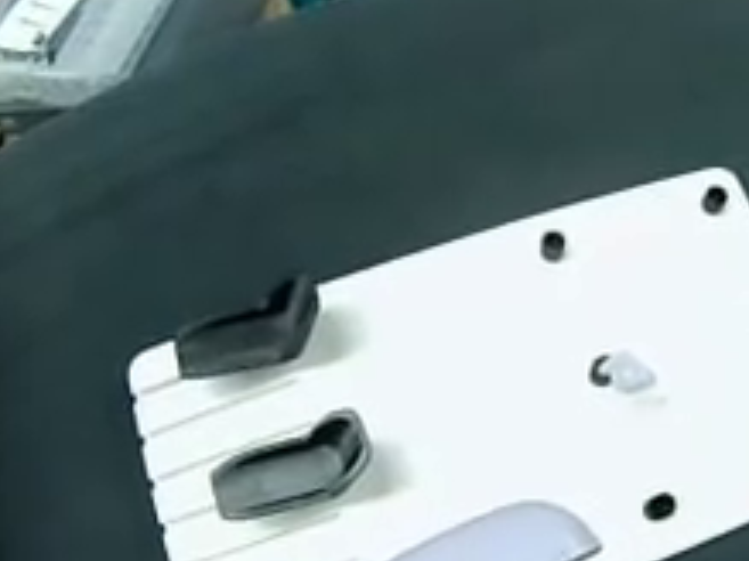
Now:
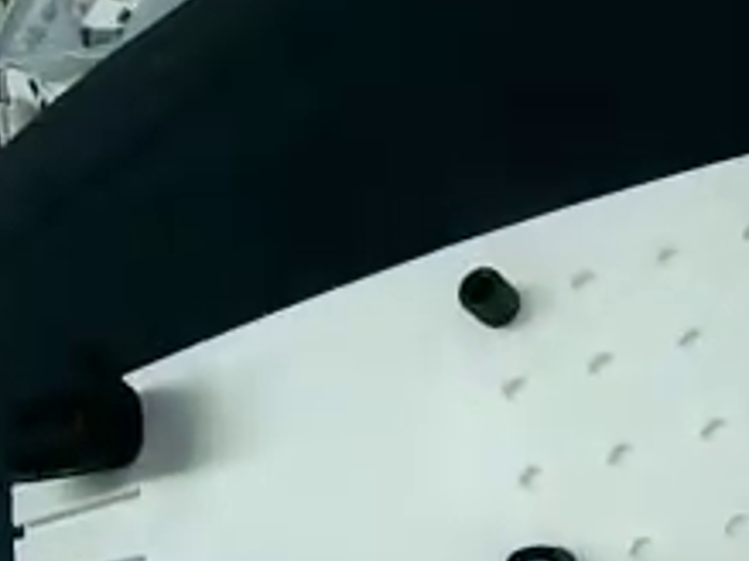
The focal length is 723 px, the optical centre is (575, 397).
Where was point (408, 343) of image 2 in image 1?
[506, 273]
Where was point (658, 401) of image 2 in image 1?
[645, 294]
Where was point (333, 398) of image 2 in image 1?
[462, 304]
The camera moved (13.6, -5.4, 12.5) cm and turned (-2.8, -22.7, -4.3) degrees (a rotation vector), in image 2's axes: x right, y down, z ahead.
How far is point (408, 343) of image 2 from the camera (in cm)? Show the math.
Same point in image 1: (506, 273)
Lens distortion: small
With the camera's turn undone = (506, 273) rotated by (2.8, 22.7, 4.3) degrees = (812, 236)
Shift in x = 812 - 408 = 404 px
Pixels from centre = 812 - 575 = 237 px
Depth = (focal length * move right - pixels from centre * move ahead) / shift = (723 * 13.6 - 237 * 12.5) / 404 = (9832.8 - 2962.5) / 404 = 6870.3 / 404 = 17.0 cm
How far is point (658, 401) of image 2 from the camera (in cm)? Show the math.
Same point in image 1: (645, 294)
Lens distortion: small
With the camera's turn undone = (645, 294) rotated by (2.8, 22.7, 4.3) degrees = (976, 259)
Shift in x = 976 - 658 = 318 px
Pixels from centre = 976 - 575 = 401 px
Depth = (focal length * move right - pixels from centre * move ahead) / shift = (723 * 13.6 - 401 * 12.5) / 318 = (9832.8 - 5012.5) / 318 = 4820.3 / 318 = 15.2 cm
